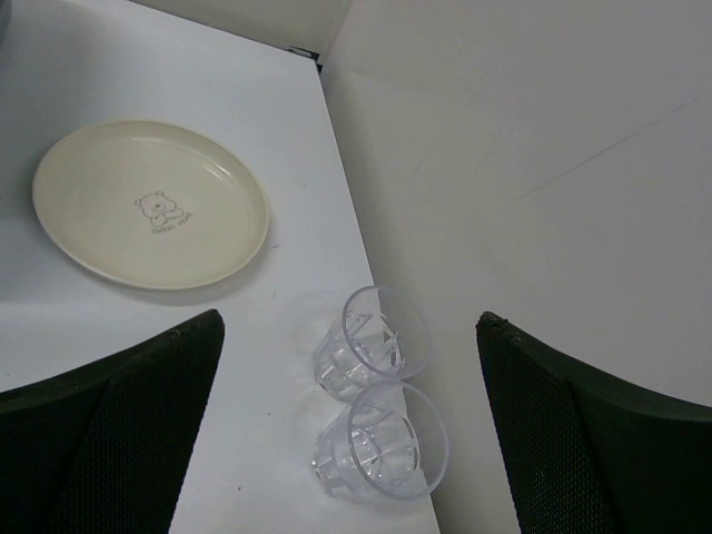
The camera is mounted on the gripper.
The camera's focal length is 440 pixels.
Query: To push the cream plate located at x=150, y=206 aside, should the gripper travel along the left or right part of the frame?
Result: left
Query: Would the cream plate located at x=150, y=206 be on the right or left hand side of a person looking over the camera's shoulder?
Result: left
